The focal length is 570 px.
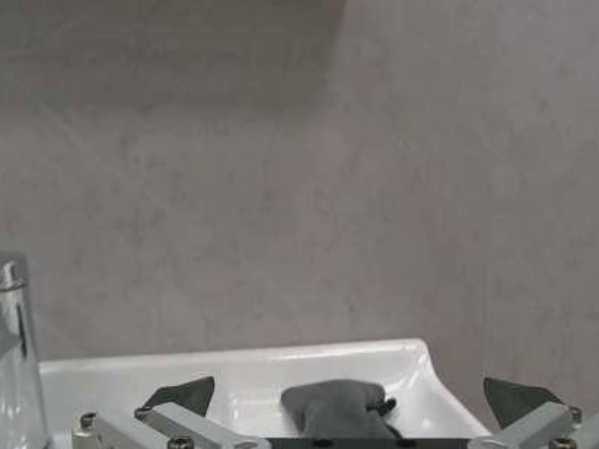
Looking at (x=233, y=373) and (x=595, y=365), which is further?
(x=595, y=365)

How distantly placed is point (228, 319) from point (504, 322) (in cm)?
32.0

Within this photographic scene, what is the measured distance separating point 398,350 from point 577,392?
0.844ft

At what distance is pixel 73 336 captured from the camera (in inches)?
22.72

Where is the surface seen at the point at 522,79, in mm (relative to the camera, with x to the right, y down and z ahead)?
(243, -158, 620)

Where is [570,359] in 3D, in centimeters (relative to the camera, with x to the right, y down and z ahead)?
(33.0, 16.4, 67.1)

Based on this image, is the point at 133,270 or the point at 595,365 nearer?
the point at 133,270

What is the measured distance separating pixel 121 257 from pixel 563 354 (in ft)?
1.709

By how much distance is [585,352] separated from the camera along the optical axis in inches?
26.46

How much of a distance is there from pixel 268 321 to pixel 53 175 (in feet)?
0.844

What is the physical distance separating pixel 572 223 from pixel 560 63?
0.593 ft

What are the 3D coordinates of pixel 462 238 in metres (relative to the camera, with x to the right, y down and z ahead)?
(0.183, 0.016, 0.631)

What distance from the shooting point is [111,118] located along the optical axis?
0.560 m

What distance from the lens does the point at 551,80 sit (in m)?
0.626

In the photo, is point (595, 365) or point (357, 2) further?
point (595, 365)

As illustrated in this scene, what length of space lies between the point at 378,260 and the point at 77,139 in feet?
1.070

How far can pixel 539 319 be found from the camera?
2.162 ft

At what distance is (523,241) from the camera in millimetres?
643

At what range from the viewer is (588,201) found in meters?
0.650

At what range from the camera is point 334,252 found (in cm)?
61.0

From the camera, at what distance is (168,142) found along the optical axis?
0.570m
